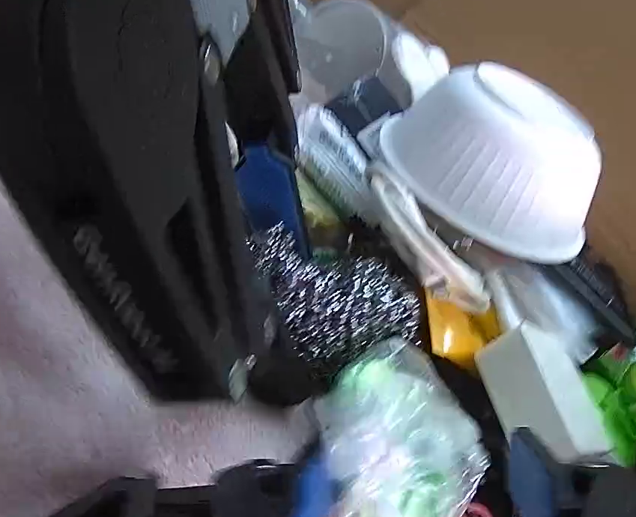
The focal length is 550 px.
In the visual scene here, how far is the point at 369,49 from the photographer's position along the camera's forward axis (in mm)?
337

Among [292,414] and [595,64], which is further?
[595,64]

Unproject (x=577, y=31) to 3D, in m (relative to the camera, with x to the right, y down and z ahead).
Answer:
(0.166, -0.158, 0.329)

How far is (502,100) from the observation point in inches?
8.73

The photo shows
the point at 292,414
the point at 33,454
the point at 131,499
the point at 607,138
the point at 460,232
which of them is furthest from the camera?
the point at 607,138

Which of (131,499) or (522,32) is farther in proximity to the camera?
(522,32)

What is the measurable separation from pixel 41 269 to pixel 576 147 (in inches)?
7.71

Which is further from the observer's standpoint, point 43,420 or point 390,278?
point 390,278

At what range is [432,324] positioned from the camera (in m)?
0.195

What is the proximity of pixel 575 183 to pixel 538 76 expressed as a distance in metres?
0.173

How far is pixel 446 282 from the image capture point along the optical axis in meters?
0.198

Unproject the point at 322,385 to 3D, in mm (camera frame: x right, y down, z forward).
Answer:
(1, 39, 171)

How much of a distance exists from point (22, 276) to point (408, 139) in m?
0.169

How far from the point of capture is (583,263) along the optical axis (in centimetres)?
26.2

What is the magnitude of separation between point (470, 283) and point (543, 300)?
0.049 meters

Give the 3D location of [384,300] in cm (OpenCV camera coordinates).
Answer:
(2.2, 1.4, 18.7)

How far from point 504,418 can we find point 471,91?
141 mm

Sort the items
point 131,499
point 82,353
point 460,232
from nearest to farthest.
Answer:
point 131,499, point 82,353, point 460,232

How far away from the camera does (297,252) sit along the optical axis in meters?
0.182

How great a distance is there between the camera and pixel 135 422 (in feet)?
0.454

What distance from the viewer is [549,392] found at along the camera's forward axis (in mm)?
176

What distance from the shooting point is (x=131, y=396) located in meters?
0.144
